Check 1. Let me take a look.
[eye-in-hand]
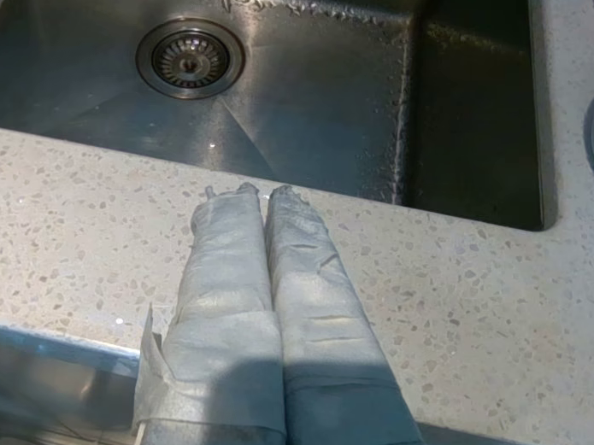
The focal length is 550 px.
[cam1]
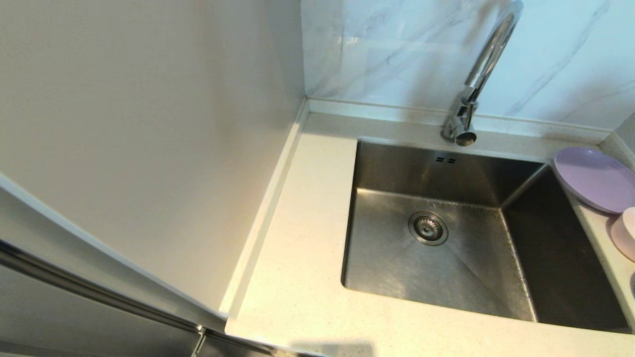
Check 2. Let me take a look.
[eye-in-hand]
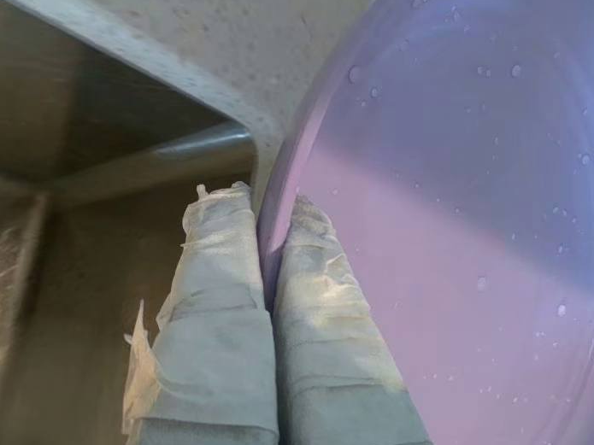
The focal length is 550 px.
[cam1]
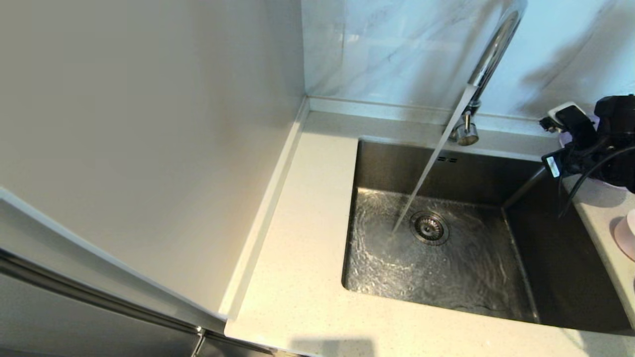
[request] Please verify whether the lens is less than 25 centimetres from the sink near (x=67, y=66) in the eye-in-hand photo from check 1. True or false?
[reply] False.
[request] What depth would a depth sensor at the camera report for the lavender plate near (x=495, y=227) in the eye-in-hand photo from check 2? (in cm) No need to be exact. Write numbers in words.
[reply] Twenty centimetres.
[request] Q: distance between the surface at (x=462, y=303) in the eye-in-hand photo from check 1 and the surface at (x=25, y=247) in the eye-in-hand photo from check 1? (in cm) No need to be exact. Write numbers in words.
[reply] Twenty centimetres.
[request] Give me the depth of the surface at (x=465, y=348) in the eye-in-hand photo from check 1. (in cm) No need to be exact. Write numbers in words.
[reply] Twenty-four centimetres.
